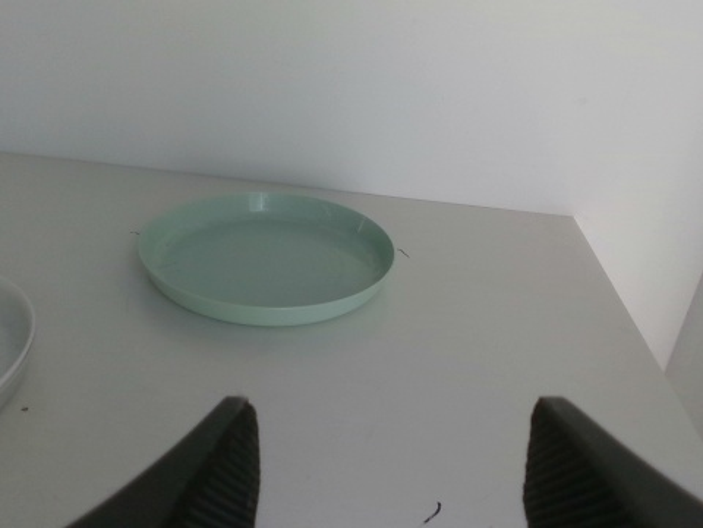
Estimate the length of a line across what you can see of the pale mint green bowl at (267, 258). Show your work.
Physical span ≈ 17.9 cm
Edges: (141, 258), (393, 258)
Span in the image = 393 - 141 = 252 px
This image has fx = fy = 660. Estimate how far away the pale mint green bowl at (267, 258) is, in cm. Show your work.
Depth = focal length × physical span / span in the image = 660 × 17.9 / 252 = 46.9 cm
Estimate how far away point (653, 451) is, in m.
0.354
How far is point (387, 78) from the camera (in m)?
0.595
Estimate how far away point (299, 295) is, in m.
0.456
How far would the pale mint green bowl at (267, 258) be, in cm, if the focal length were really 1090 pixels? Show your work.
Depth = focal length × physical span / span in the image = 1090 × 17.9 / 252 = 77.4 cm
